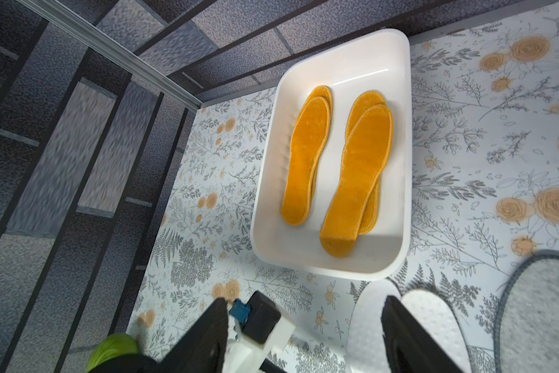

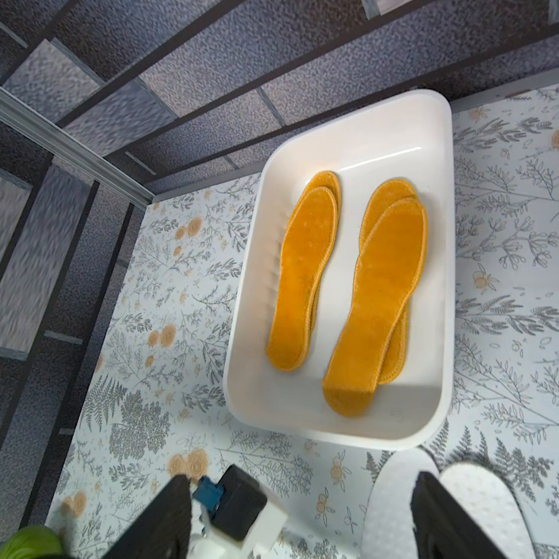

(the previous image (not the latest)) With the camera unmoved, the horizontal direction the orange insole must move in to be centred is left.
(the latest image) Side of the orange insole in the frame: right.
